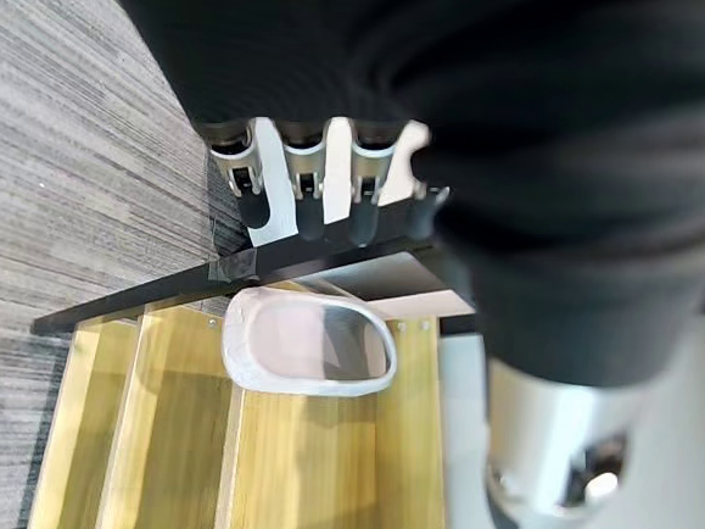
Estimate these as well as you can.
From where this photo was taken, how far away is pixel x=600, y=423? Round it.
3 inches
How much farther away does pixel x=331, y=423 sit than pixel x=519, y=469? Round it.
11 inches
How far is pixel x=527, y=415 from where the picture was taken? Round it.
3 inches
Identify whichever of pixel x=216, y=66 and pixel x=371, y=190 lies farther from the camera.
Pixel x=371, y=190
